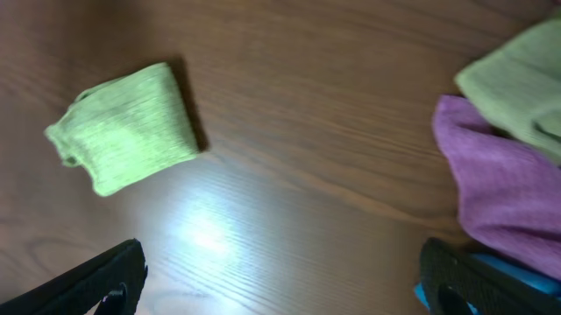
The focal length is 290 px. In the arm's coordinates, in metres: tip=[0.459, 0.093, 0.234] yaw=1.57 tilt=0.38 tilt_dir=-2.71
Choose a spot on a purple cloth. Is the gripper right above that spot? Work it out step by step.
Purple cloth: pixel (507, 178)
Going straight down, the gripper lands at: (314, 168)
Offset right in the image ≈ 0.183 m
Offset up in the image ≈ 0.001 m
Image right, in the arm's axes = (cos(yaw), sin(yaw)) = (cos(1.57), sin(1.57)) = (0.001, 1.000)
Image up, in the arm's axes = (-sin(yaw), cos(yaw)) = (-1.000, 0.001)
Move = offset right × image right + offset up × image up = 0.183 × (0.001, 1.000) + 0.001 × (-1.000, 0.001) = (-0.001, 0.183) m
New position = tip + move = (0.459, 0.093) + (-0.001, 0.183) = (0.458, 0.276) m
Length of the move = √((-0.001)² + 0.183²) = 0.183 m
Lined up (within 0.02 m)? 0.183 ≥ 0.02, so no
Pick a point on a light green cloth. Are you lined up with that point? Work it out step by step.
Light green cloth: pixel (121, 135)
Going straight down, the gripper lands at: (314, 168)
Offset right in the image ≈ -0.222 m
Offset up in the image ≈ 0.040 m
Image right, in the arm's axes = (cos(yaw), sin(yaw)) = (cos(1.57), sin(1.57)) = (0.001, 1.000)
Image up, in the arm's axes = (-sin(yaw), cos(yaw)) = (-1.000, 0.001)
Move = offset right × image right + offset up × image up = -0.222 × (0.001, 1.000) + 0.040 × (-1.000, 0.001) = (-0.040, -0.222) m
New position = tip + move = (0.459, 0.093) + (-0.040, -0.222) = (0.419, -0.129) m
Length of the move = √((-0.040)² + (-0.222)²) = 0.226 m
Lined up (within 0.02 m)? 0.226 ≥ 0.02, so no
